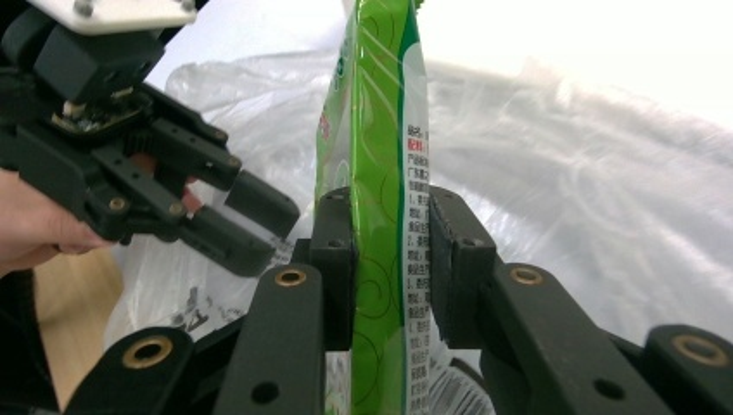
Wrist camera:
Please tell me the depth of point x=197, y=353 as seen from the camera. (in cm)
6.2

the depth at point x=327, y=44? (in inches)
12.7

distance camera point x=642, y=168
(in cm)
17.9

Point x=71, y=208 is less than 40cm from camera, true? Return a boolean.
true

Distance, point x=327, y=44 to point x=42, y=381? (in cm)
45.8

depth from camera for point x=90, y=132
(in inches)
6.5

